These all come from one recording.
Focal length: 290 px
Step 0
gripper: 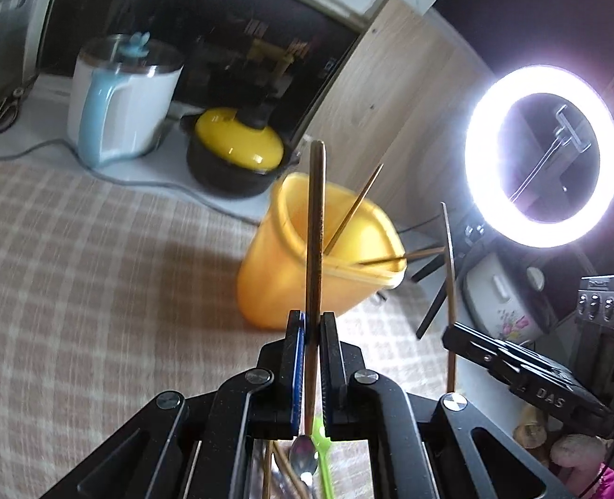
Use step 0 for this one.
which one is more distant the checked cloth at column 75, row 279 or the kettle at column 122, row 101 the kettle
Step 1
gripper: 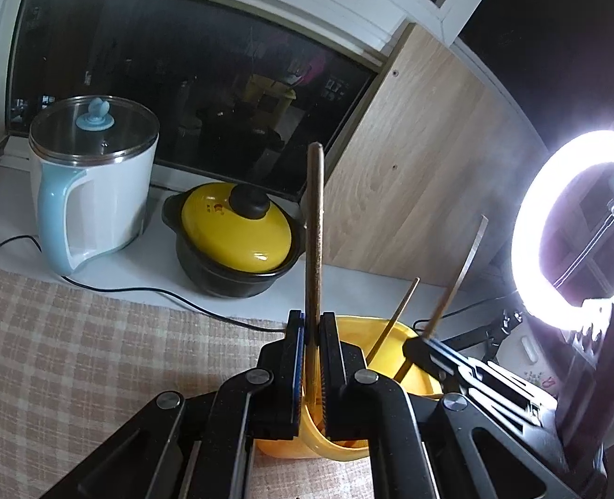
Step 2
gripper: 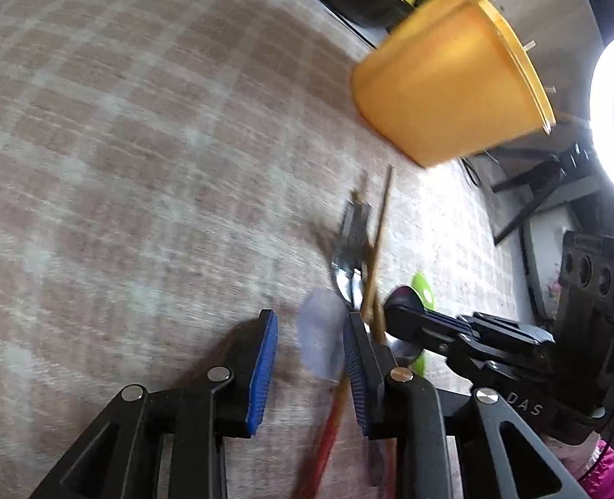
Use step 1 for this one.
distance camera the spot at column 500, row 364 486 millimeters
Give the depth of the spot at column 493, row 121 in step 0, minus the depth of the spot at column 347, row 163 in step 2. 94 millimeters
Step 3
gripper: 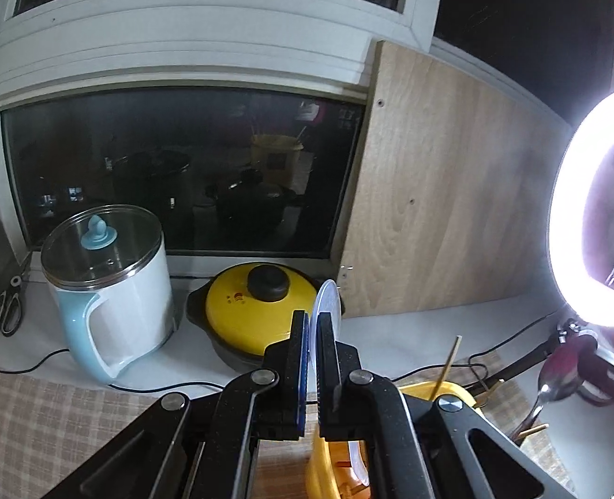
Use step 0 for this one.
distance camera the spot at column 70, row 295 207 millimeters
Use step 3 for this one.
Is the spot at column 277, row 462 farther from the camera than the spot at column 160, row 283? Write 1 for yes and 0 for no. 0
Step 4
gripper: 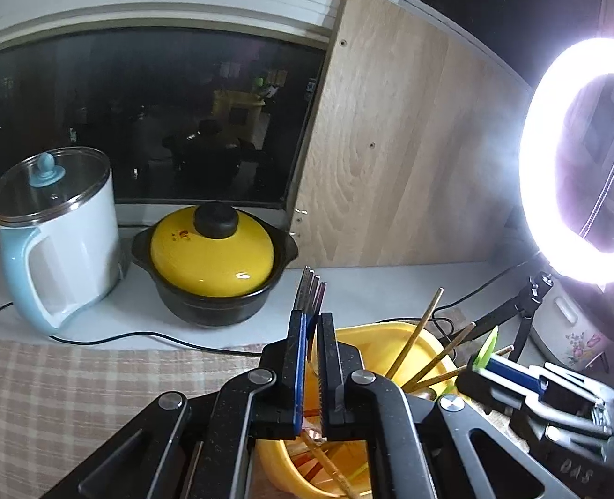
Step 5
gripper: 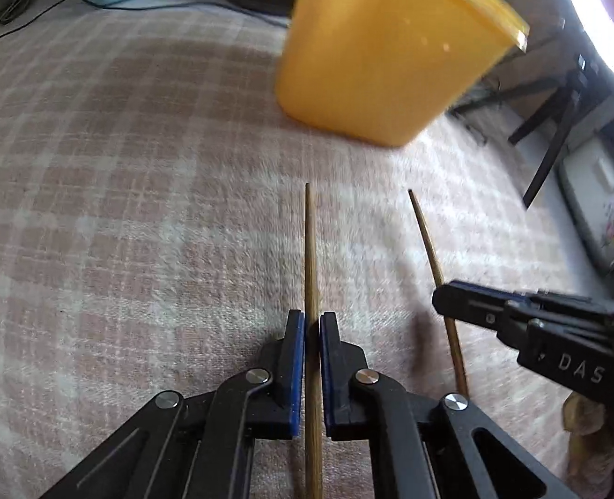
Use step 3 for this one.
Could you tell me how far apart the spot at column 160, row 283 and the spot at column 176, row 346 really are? 100 millimeters
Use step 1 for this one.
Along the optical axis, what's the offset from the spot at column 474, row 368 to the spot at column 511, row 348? 312 millimeters
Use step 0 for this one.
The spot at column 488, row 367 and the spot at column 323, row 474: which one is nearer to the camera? the spot at column 488, row 367
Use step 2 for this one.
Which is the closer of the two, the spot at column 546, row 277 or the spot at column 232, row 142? the spot at column 232, row 142
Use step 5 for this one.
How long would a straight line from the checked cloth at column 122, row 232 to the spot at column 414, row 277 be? 165 millimeters
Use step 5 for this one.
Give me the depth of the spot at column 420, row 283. 168 millimeters
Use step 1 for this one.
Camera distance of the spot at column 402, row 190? 438 millimeters
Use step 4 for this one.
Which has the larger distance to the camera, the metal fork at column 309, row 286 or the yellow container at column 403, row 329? the yellow container
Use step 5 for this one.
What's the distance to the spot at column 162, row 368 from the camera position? 104 millimeters
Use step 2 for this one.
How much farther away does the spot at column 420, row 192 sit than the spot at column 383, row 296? 66 millimeters
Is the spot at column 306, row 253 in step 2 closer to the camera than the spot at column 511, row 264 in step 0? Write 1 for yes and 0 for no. 1
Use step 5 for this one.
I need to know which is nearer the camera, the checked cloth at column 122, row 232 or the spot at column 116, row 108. the checked cloth at column 122, row 232
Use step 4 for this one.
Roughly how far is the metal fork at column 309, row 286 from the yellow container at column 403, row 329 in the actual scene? 103 millimeters
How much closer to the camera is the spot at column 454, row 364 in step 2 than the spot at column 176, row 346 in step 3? 220 millimeters
